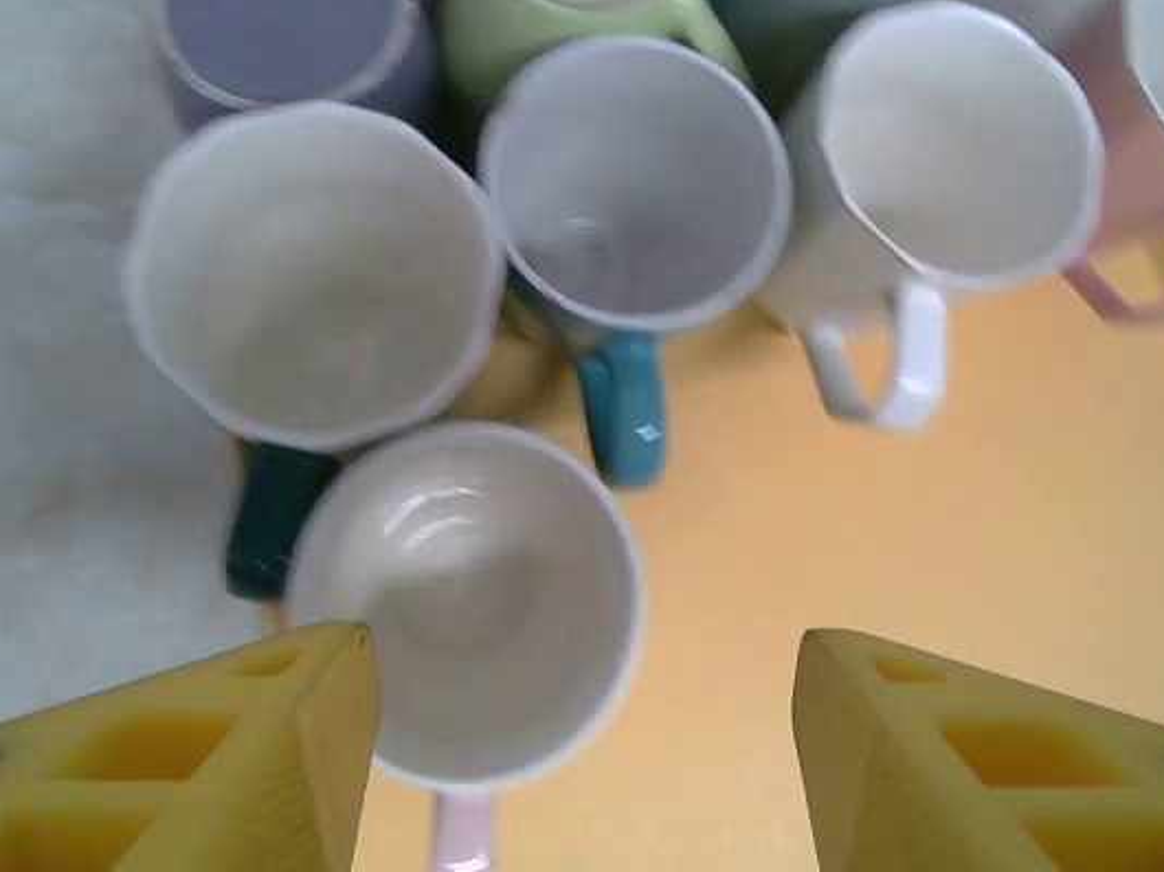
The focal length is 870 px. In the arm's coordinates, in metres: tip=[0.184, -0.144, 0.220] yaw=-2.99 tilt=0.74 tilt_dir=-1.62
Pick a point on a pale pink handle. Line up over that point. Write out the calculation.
Pale pink handle: pixel (464, 835)
Spot straight below the gripper: (491, 618)
Gap right in the image ~ -0.006 m
Gap up in the image ~ -0.049 m
Image right, in the arm's axes = (cos(yaw), sin(yaw)) = (cos(-2.99), sin(-2.99)) = (-0.989, -0.151)
Image up, in the arm's axes = (-sin(yaw), cos(yaw)) = (0.151, -0.989)
Move = gap right * image right + gap up * image up = -0.006 * (-0.989, -0.151) + (-0.049) * (0.151, -0.989) = (-0.001, 0.049) m
New position = tip + move = (0.184, -0.144) + (-0.001, 0.049) = (0.183, -0.095) m
Length of the move = sqrt((-0.001)**2 + 0.049**2) = 0.049 m
Lined up already (within 0.02 m)? 0.049 >= 0.02, so no
